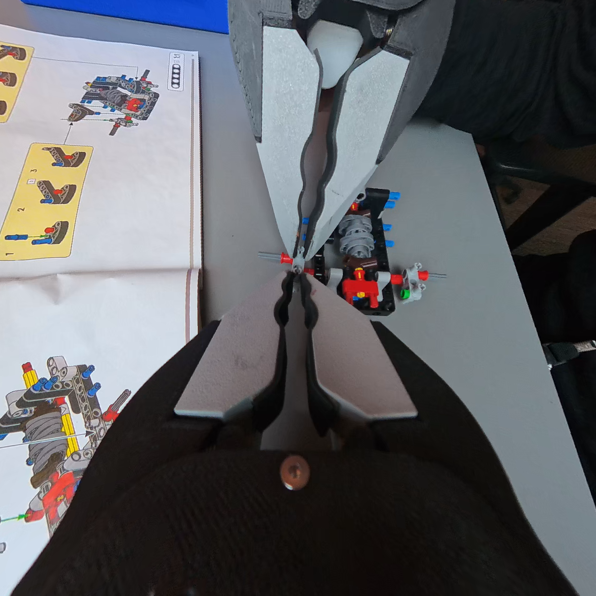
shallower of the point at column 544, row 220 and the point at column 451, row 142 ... The point at column 451, row 142.
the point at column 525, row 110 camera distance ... 259 millimetres.
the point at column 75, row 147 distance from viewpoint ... 189 millimetres.
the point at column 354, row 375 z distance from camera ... 75 millimetres.
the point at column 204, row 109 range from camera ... 236 millimetres.
